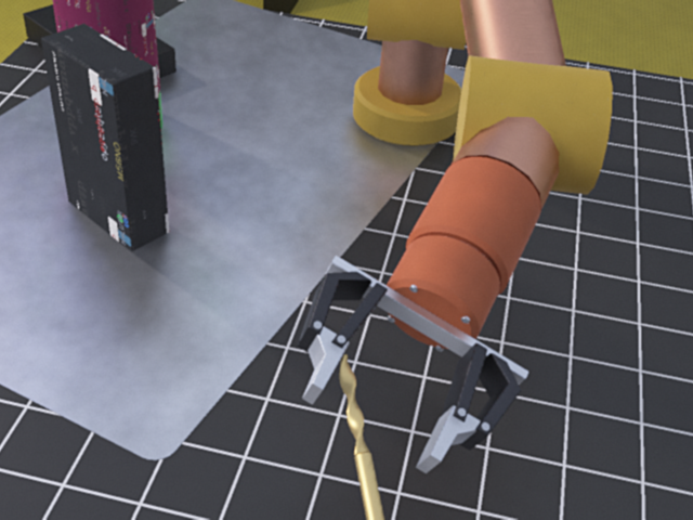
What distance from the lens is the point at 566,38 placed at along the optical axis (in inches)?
99.57

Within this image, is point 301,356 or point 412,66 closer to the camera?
point 301,356

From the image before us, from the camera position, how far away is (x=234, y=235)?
79.5cm

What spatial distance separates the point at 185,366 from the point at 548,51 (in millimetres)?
342

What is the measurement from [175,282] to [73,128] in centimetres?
15.0

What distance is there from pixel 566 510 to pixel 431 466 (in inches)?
6.17

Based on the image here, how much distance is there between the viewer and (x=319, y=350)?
502 millimetres

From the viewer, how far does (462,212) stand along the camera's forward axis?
545mm

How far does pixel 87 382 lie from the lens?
25.95 inches

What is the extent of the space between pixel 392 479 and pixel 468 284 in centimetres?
16.6

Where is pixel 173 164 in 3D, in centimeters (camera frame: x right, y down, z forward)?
(-16.4, -9.1, 86.9)

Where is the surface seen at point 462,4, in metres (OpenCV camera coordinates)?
(0.086, -0.188, 0.678)

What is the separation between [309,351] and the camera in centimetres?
51.8

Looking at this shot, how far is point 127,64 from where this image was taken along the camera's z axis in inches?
27.08

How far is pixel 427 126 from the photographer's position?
2.954 feet

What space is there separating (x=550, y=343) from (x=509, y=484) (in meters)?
0.143

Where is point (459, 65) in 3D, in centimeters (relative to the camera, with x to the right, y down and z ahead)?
(12.9, -22.2, 105.0)

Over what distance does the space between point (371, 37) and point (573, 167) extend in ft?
1.077

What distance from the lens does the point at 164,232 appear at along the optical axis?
78.7 cm

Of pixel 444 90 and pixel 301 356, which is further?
pixel 444 90
